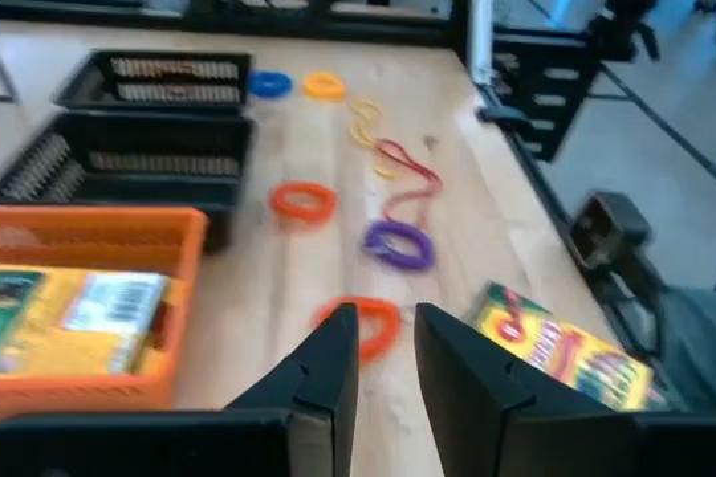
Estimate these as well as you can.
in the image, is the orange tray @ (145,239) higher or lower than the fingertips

higher

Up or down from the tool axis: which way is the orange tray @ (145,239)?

down

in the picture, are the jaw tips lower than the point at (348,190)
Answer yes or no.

yes

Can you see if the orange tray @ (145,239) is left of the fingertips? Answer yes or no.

yes

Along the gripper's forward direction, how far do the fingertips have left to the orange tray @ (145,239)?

14.4 cm

